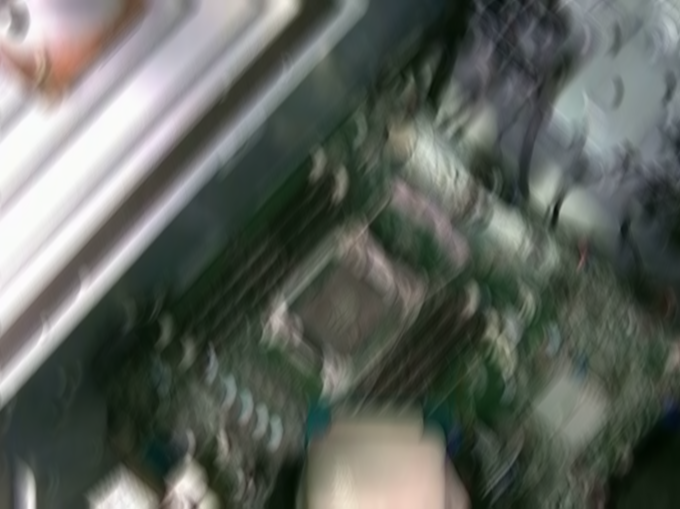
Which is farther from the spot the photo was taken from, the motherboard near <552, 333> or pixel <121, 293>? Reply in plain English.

Out of the motherboard near <552, 333> and pixel <121, 293>, the one further from the camera is the motherboard near <552, 333>.

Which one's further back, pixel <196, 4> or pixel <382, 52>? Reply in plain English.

Given pixel <196, 4> and pixel <382, 52>, the farther one from the lens is pixel <196, 4>.

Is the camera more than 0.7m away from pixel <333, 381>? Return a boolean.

False

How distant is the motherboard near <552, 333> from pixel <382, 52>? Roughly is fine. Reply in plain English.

Going straight from pixel <382, 52> to the motherboard near <552, 333> covers 0.22m.

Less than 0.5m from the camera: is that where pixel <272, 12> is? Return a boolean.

True

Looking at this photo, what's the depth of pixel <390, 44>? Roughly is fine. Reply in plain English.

As far as I can tell, pixel <390, 44> is 0.33m from the camera.

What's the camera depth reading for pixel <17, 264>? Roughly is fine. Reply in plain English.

In camera coordinates, pixel <17, 264> has a depth of 0.37m.

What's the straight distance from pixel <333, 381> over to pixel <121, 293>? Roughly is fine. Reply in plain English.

Pixel <333, 381> and pixel <121, 293> are 0.15m apart.

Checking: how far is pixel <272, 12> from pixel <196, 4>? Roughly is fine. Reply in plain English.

From pixel <272, 12> to pixel <196, 4> it is 0.06m.

